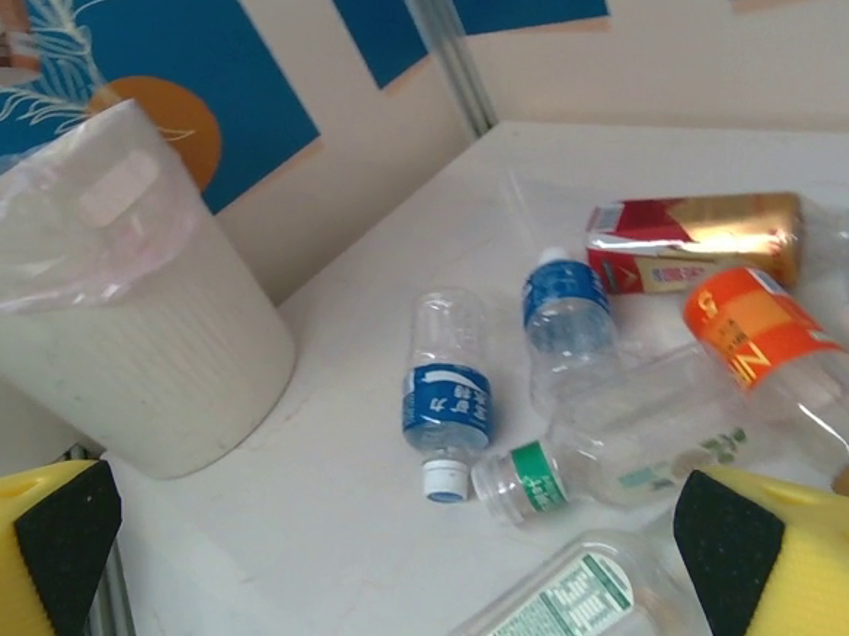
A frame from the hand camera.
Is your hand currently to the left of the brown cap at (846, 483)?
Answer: yes
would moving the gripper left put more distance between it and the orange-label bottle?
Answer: yes
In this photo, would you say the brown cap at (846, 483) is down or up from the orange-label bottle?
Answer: down
